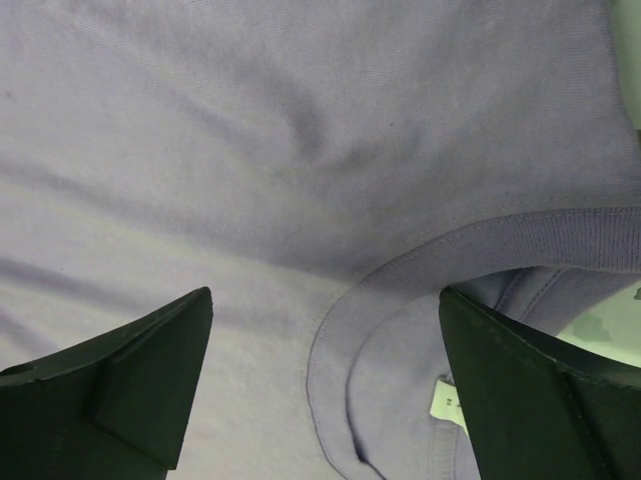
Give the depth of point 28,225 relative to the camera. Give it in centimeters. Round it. Approx. 23 cm
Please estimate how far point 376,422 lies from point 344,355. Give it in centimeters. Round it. Approx. 4 cm
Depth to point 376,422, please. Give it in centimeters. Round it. Approx. 20 cm
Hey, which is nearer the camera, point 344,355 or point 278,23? Point 278,23
